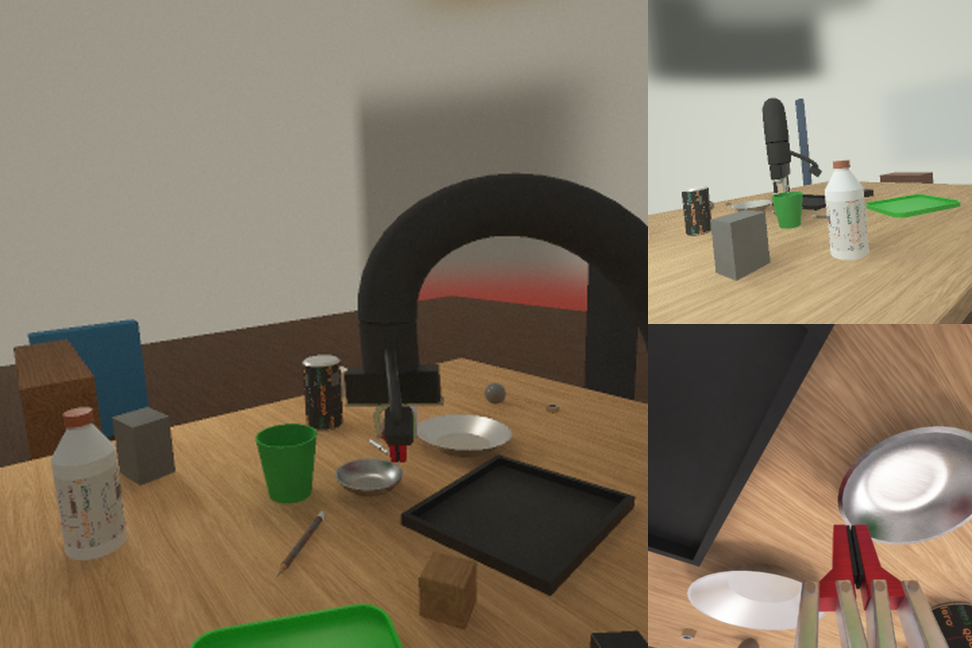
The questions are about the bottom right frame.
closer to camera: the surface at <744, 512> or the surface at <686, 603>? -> The surface at <744, 512>.
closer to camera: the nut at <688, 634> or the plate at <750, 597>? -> The plate.
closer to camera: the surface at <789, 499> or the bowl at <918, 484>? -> The bowl at <918, 484>.
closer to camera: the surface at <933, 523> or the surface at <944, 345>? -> The surface at <944, 345>.
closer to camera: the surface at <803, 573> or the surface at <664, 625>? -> The surface at <803, 573>.
